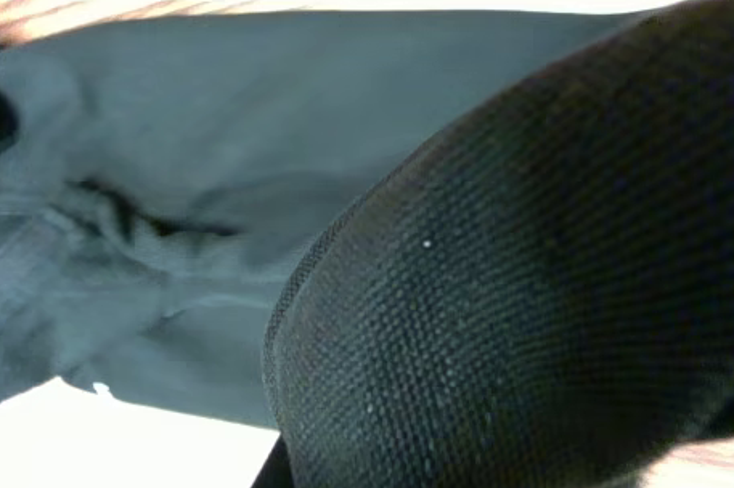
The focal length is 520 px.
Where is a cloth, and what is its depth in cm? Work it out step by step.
Pixel: (95, 178)
Opposite edges: (209, 417), (230, 16)
Size in the image = √((230 - 209)² + (417 - 16)²) = 402 px
True size ≈ 18.9 cm
Distance from the camera = focal length · true size / size in the image = 520 · 18.9 / 402 = 24.4 cm
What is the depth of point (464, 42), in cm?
18.4
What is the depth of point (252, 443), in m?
0.267
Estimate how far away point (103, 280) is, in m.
0.220
